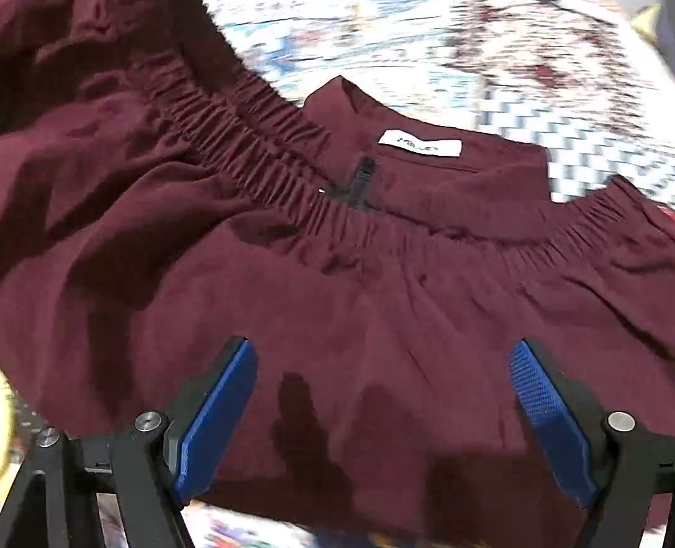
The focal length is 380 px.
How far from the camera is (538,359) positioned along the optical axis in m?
0.09

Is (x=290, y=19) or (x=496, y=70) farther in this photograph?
(x=290, y=19)

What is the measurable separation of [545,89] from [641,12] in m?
1.27

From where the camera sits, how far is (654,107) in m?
0.32

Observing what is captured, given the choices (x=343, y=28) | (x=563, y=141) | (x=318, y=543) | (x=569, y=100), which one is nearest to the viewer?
(x=318, y=543)

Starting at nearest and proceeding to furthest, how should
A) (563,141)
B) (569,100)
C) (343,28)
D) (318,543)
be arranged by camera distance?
(318,543) → (563,141) → (569,100) → (343,28)

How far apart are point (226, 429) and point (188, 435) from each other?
0.063ft

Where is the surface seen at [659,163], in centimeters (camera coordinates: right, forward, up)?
(33.7, 28.4, 11.2)

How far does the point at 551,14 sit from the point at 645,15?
1111mm

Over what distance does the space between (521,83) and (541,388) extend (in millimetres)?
395

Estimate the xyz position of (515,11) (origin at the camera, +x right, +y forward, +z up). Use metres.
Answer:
(0.225, 0.372, 0.342)

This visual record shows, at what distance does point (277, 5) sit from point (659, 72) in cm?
59.4

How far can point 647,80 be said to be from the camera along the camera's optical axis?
327mm

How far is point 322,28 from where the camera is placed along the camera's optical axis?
497mm

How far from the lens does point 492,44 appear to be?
377mm

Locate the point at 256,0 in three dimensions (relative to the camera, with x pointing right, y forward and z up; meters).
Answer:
(-0.148, 0.504, 0.443)

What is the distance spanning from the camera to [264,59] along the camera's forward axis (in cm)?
50.9

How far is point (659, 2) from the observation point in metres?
0.78

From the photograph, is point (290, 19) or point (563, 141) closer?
point (563, 141)

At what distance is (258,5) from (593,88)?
0.52m

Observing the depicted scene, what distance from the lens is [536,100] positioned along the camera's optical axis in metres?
0.32

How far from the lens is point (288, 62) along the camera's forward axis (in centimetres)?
50.9

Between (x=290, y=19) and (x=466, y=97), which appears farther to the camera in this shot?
(x=290, y=19)
